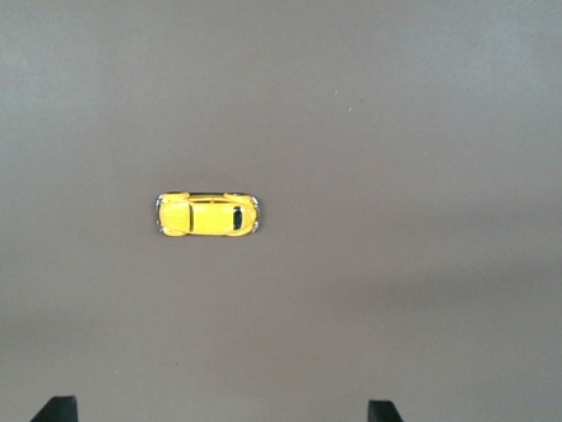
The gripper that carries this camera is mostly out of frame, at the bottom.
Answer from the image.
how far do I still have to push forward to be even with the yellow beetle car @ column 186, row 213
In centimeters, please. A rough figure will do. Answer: About 37 centimeters along the axis.
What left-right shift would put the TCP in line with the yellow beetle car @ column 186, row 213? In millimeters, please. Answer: Estimate: 63 millimeters to the left.
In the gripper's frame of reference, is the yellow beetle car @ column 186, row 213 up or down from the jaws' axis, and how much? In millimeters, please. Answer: It's 36 millimeters up.
